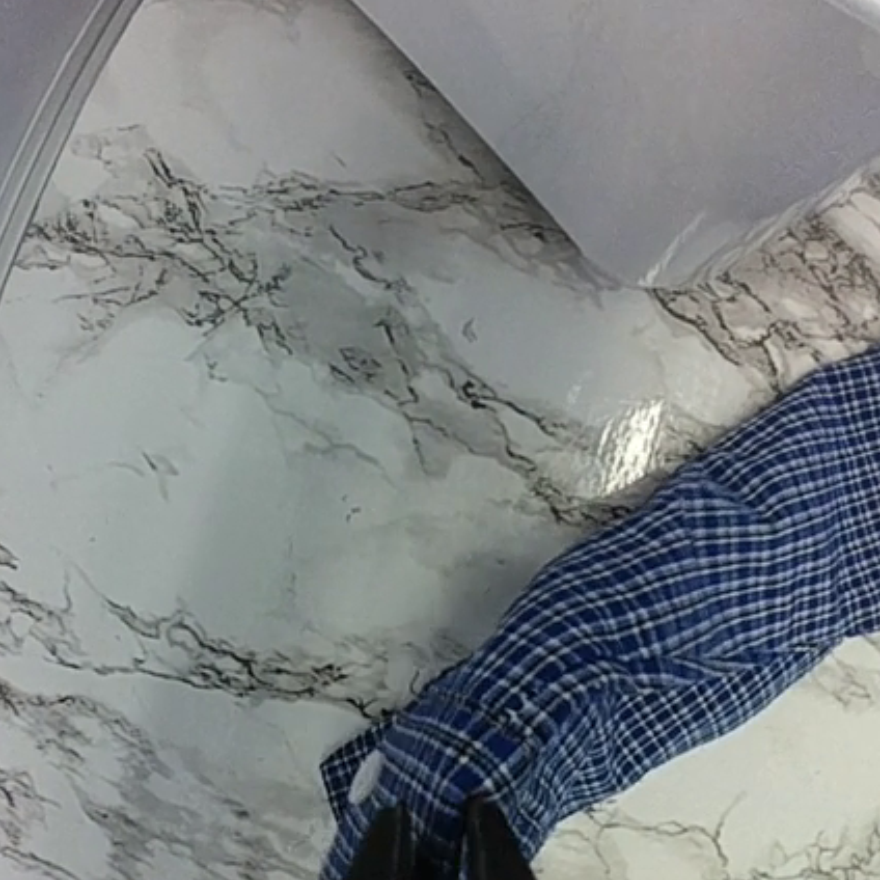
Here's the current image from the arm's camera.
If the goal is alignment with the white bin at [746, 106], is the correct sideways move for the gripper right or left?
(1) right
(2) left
1
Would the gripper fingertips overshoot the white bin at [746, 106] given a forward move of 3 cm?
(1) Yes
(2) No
2
